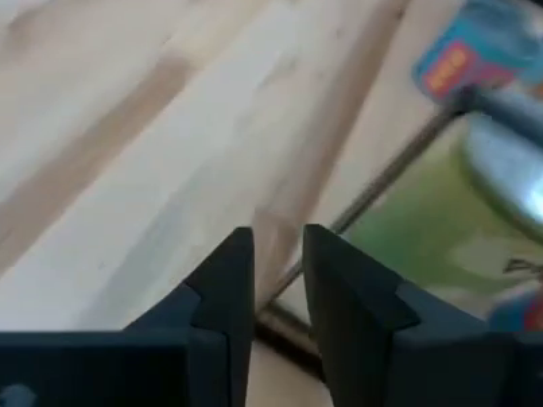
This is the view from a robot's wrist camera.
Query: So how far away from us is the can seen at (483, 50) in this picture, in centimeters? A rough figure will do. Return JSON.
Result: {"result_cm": 31}
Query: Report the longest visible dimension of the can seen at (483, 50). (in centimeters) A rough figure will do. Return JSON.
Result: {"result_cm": 9}
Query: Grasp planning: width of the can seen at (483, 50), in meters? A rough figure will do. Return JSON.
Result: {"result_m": 0.06}
